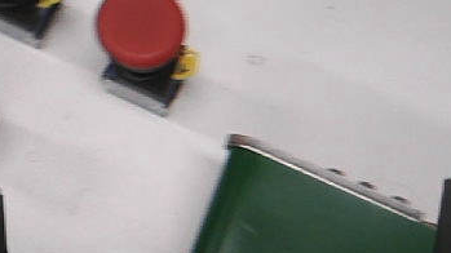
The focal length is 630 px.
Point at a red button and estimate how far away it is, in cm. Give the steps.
Location: (141, 23)
Edge pixels: (97, 27), (185, 27)
Span in pixels = 185 - 97 = 88 px
Actual span: about 3.6 cm
Depth = focal length * actual span / span in pixels = 630 * 3.6 / 88 = 25.8 cm
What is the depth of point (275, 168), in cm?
25.5
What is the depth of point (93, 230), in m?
0.30
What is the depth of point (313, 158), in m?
0.33
